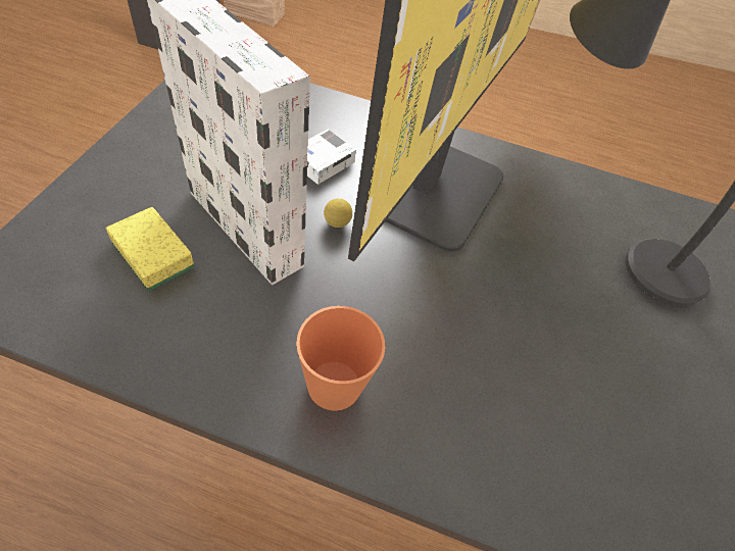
### The monitor at [430, 100] nearer to the lens than the sponge at [150, 248]? (yes/no)
yes

### what depth is the spot at [418, 88] at
A rough figure will do.
45 centimetres

### I need to know which of the box at [237, 124] and the spot at [394, 294] is farther from the camera.
the spot at [394, 294]

### So how far away from us is the ball at [338, 212] in this picture? A rough figure will do.
71 centimetres

### the spot at [620, 392] further from lens than the spot at [485, 118]
(yes/no)
no

### I'd like the distance from the camera to the spot at [427, 227]. A rough figure will do.
75 centimetres

### How far is the ball at [338, 212] to the monitor at [430, 100]? A rough figure will do.
24 centimetres

### How distant is the box at [237, 124] from the spot at [185, 378]? A rough figure will do.
29 centimetres

